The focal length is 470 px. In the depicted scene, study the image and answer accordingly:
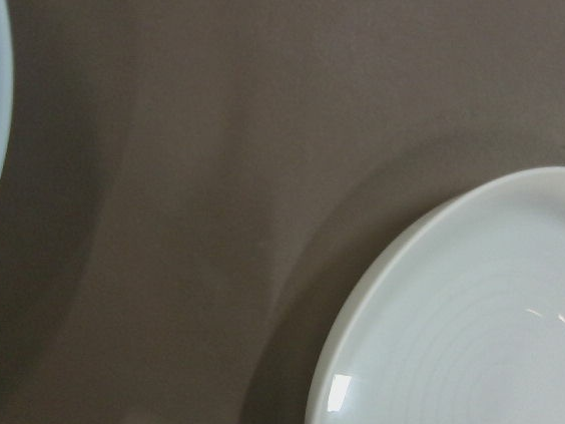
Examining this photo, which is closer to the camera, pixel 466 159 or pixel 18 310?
pixel 18 310

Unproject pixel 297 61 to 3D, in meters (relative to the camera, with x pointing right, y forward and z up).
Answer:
(0.004, 0.147, 0.047)

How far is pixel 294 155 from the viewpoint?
15.0cm

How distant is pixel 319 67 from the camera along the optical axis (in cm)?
15.0

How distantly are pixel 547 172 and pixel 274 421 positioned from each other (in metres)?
0.128

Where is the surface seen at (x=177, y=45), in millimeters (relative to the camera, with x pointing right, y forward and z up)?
(-30, 133, 47)

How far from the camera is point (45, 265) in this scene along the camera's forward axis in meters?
0.125

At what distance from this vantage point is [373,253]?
164 millimetres

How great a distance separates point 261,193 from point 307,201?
1.6cm

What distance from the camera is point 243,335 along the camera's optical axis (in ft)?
0.489

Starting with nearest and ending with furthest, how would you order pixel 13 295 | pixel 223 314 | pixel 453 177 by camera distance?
pixel 13 295
pixel 223 314
pixel 453 177

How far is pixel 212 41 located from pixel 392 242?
89mm

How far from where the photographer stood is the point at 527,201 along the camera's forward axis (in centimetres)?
17.3

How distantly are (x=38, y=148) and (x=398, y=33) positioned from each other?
11.8 centimetres

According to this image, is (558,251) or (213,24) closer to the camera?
(213,24)

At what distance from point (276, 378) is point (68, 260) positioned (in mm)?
76

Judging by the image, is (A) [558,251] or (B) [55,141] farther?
(A) [558,251]

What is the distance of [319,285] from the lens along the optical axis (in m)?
0.158

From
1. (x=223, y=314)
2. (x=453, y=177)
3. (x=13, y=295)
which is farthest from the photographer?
(x=453, y=177)

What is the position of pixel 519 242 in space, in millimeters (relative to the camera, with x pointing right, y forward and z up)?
(89, 179, -11)

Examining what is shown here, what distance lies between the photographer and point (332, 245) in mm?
158

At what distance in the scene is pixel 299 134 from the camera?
5.90 inches

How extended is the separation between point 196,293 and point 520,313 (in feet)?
0.414
